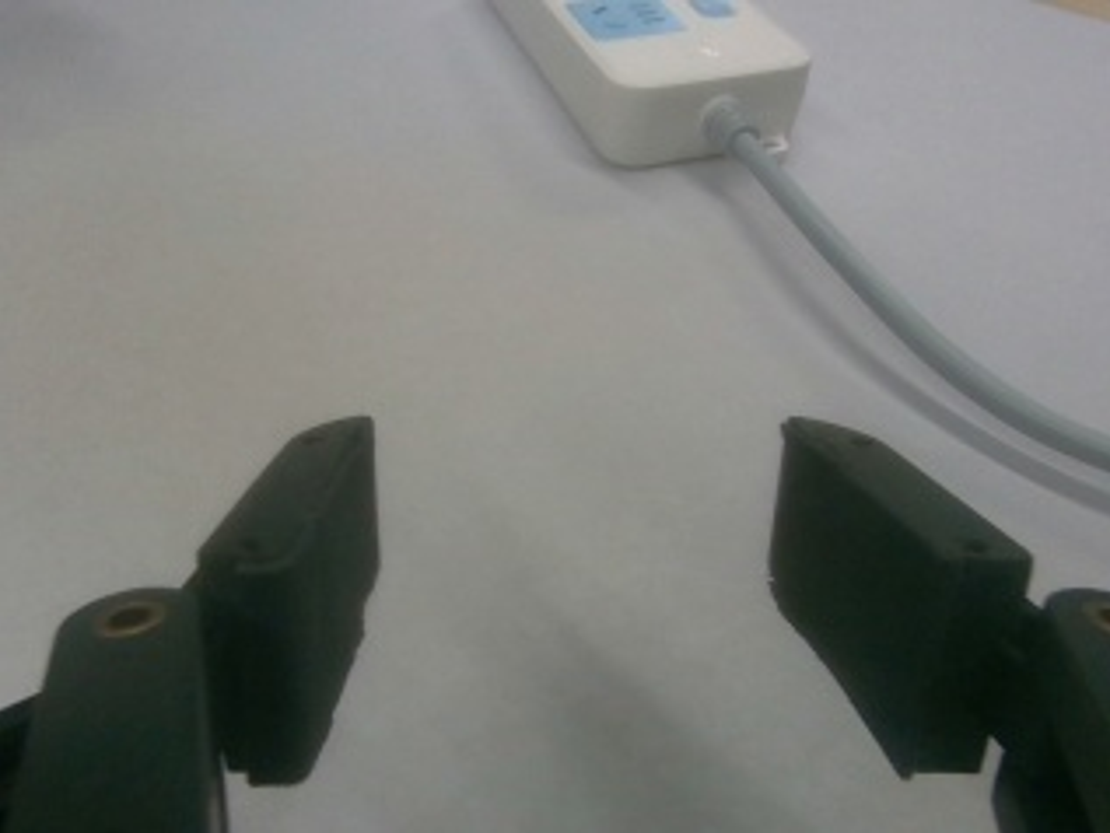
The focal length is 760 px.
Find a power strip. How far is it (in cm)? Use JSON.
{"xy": [639, 61], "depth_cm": 24.1}
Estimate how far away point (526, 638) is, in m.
0.147
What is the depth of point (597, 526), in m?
0.164
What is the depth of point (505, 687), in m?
0.141
